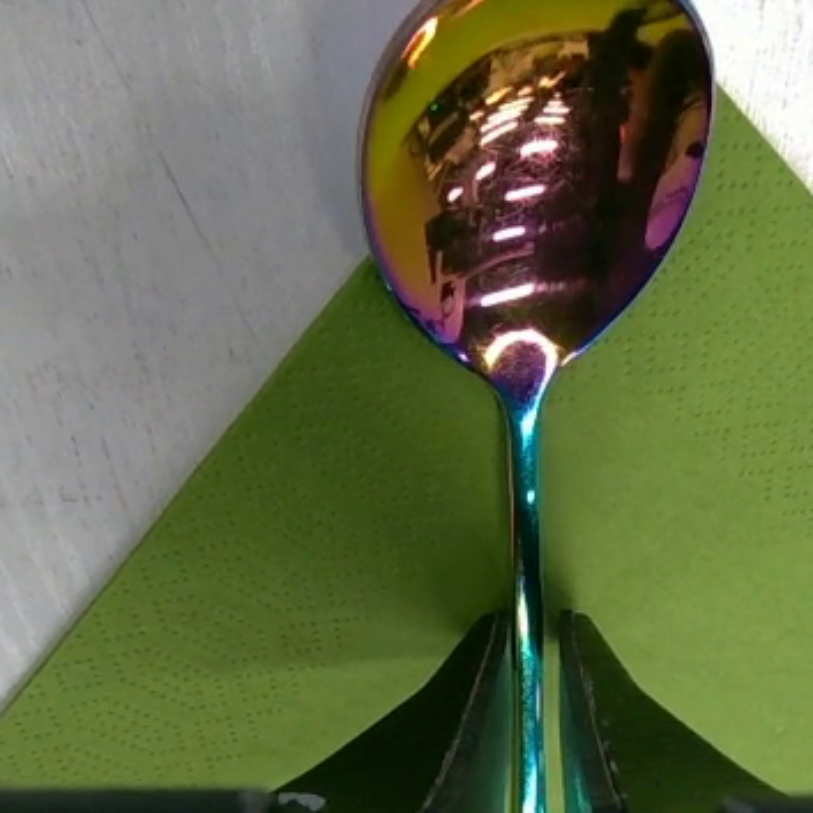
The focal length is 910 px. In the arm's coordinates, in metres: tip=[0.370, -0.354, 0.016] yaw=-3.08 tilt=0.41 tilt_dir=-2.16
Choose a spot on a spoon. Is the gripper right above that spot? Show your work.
Spoon: pixel (530, 210)
Spot straight below the gripper: (531, 629)
Gap right in the image: about -0.002 m
Gap up in the image: about 0.070 m
Image right, in the arm's axes = (cos(yaw), sin(yaw)) = (cos(-3.08), sin(-3.08)) = (-0.998, -0.062)
Image up, in the arm's axes = (-sin(yaw), cos(yaw)) = (0.062, -0.998)
Move = gap right * image right + gap up * image up = -0.002 * (-0.998, -0.062) + 0.070 * (0.062, -0.998) = (0.006, -0.070) m
Goal = tip + move = (0.370, -0.354) + (0.006, -0.070) = (0.376, -0.424) m
Length of the move = sqrt(0.006^2 + (-0.070)^2) = 0.070 m
Lined up (within 0.02 m)? 0.070 >= 0.02, so no
